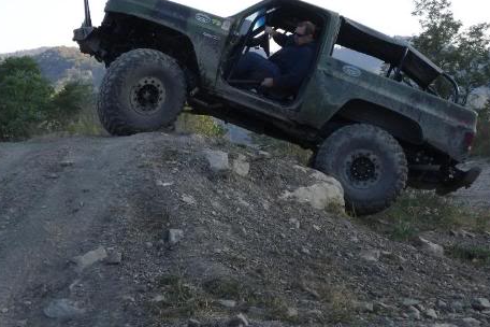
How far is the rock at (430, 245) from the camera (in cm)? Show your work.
Opposite edges: (417, 241), (444, 253)
True size ≈ 25.3 cm
Apparent size = √((444 - 417)² + (253 - 241)²) = 30 px
Focal length ≈ 1290 px
Depth = focal length · true size / apparent size = 1290 · 25.3 / 30 = 1087.9 cm
